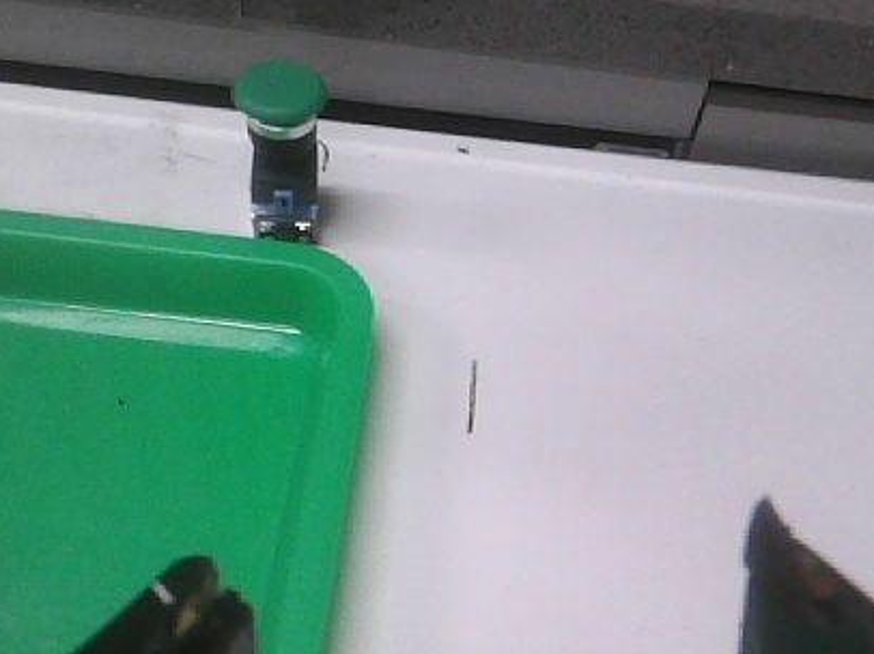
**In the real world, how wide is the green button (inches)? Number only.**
1.5

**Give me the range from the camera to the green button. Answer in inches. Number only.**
17.2

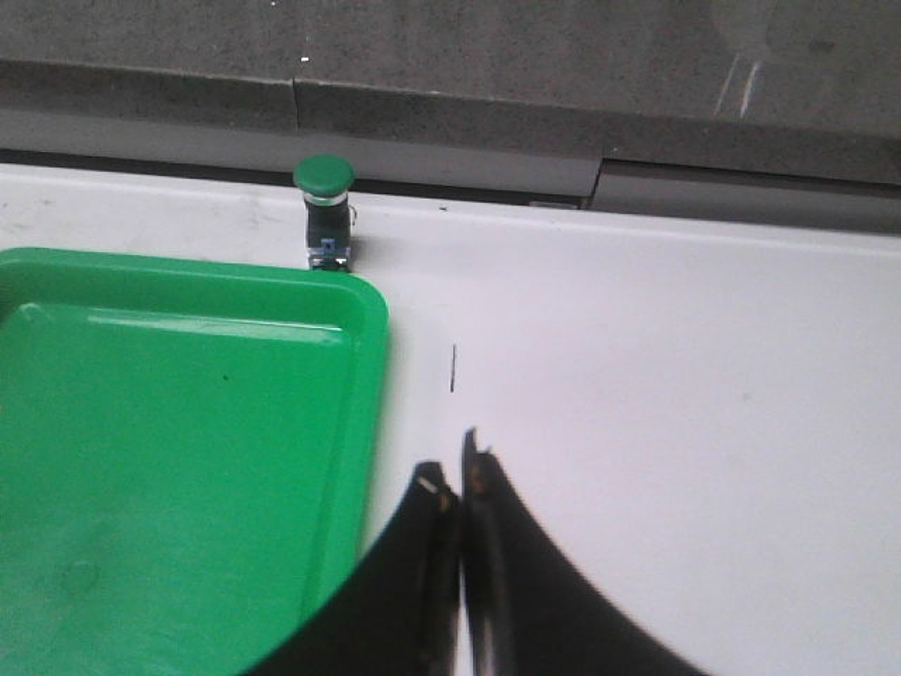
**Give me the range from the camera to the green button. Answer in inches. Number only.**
17.4

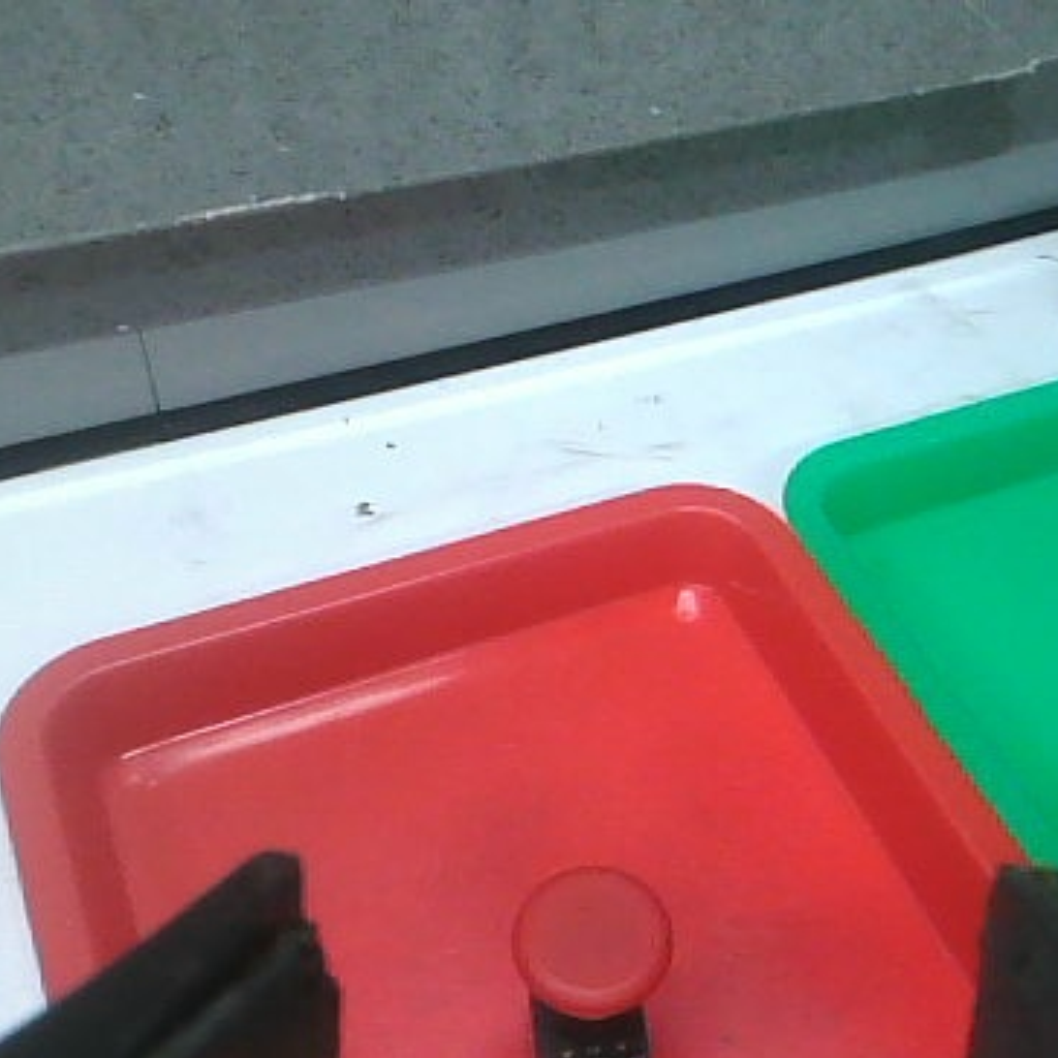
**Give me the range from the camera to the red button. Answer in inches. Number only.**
13.3

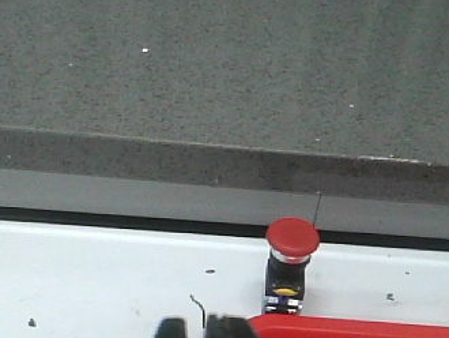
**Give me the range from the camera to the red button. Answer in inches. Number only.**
18.8

